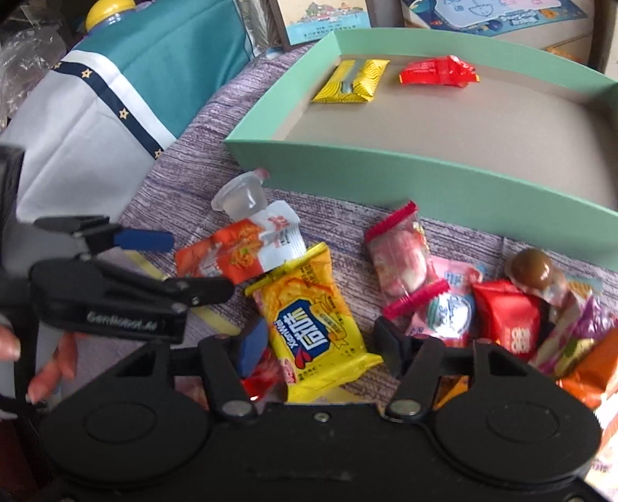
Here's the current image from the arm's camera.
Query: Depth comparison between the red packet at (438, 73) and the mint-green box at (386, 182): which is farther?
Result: the red packet
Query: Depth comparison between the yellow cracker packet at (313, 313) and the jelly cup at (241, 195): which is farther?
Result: the jelly cup
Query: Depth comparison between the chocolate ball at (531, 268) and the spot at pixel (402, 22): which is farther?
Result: the spot at pixel (402, 22)
